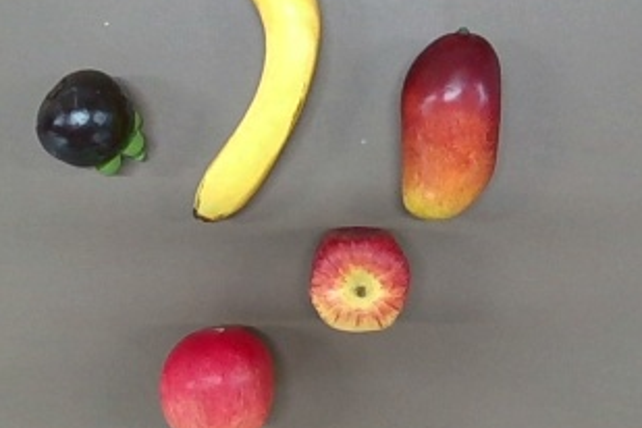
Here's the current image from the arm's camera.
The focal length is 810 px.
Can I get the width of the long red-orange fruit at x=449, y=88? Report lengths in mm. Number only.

60

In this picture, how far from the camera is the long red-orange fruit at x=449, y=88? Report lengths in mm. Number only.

487

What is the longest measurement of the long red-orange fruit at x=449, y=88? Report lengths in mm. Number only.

115

